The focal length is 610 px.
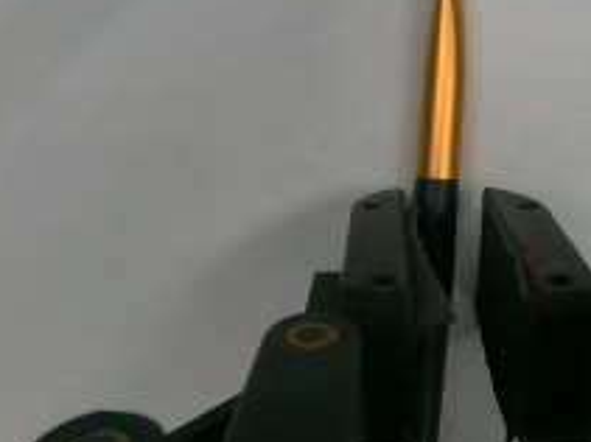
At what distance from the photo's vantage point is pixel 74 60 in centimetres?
11.1

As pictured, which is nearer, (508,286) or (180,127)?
(508,286)

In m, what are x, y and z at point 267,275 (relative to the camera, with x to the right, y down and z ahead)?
(-0.005, 0.010, 0.110)

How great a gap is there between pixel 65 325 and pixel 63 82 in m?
0.04

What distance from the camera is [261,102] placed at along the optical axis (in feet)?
0.35

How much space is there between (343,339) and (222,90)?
0.187 feet

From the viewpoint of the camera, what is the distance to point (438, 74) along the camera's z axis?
0.10 m

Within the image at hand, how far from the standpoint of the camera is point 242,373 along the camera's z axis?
0.370 ft

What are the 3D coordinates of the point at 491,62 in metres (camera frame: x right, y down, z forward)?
(0.034, -0.028, 0.102)

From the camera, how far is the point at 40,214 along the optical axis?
0.11m

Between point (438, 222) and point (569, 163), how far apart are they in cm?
3.0

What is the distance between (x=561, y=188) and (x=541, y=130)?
11 mm

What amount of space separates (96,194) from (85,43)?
26 mm

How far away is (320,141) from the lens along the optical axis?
0.11m

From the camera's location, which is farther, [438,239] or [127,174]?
[127,174]

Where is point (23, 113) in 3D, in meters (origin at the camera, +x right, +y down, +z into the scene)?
(-0.047, -0.019, 0.113)

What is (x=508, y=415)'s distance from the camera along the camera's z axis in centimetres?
7.7

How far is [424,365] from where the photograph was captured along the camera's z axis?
0.308ft

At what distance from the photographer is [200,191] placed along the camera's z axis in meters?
0.11

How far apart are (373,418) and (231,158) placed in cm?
5.5
